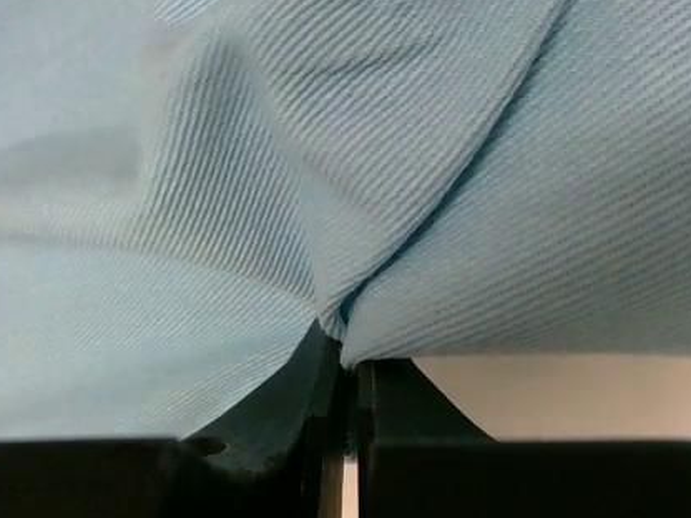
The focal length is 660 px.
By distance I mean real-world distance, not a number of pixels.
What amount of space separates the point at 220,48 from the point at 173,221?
0.040 m

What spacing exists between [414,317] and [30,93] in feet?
0.492

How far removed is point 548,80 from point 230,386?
0.102 metres

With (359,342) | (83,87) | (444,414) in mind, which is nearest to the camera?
(444,414)

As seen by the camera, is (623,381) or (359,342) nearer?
(359,342)

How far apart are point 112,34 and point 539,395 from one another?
0.152 metres

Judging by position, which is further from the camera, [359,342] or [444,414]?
[359,342]

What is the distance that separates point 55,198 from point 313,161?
0.299ft

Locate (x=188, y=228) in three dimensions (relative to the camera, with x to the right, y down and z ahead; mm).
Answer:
(-34, -7, 144)

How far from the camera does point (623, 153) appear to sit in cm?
9.7

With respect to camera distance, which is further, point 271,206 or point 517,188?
point 271,206

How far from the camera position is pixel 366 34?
0.111 m

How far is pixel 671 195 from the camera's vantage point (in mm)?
96

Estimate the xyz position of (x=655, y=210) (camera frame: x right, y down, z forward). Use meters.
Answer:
(0.047, -0.007, 0.097)

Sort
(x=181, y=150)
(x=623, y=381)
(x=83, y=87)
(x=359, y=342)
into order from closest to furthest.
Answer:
(x=359, y=342)
(x=181, y=150)
(x=623, y=381)
(x=83, y=87)

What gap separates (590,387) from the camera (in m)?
0.165

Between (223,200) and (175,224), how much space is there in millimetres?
14

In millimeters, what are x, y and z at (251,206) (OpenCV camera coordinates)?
(-19, -11, 137)

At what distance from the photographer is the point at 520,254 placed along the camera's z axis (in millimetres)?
103

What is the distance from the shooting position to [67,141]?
18.6 cm

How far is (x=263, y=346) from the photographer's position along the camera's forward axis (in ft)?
0.502

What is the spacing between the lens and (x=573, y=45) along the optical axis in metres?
0.103

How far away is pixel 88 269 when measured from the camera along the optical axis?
178 mm
